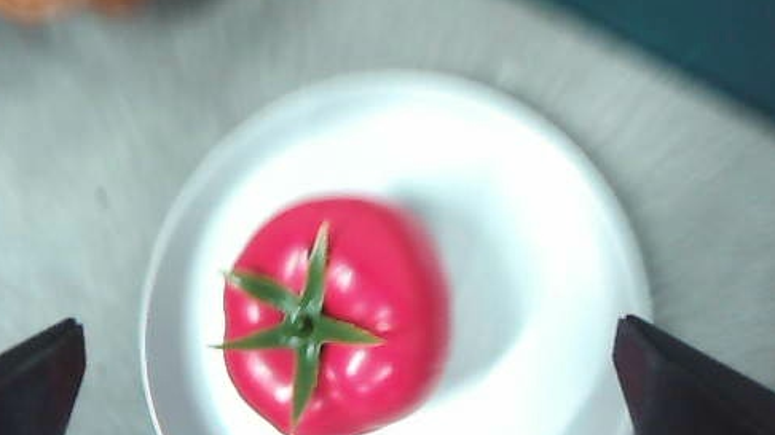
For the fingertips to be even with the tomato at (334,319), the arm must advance 80 mm.
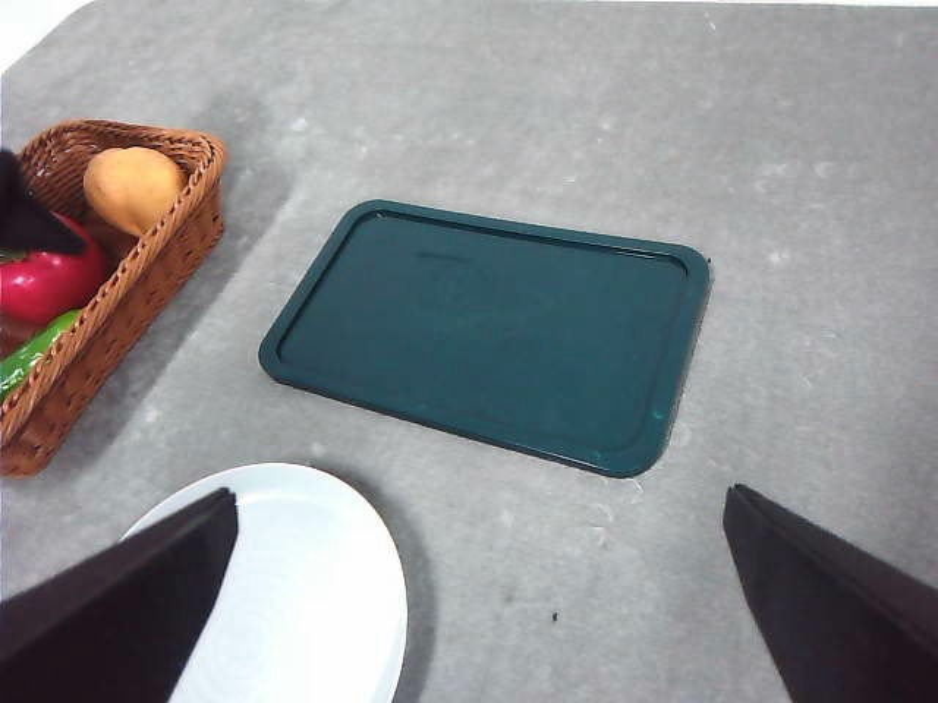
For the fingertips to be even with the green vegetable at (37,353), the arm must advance 301 mm.
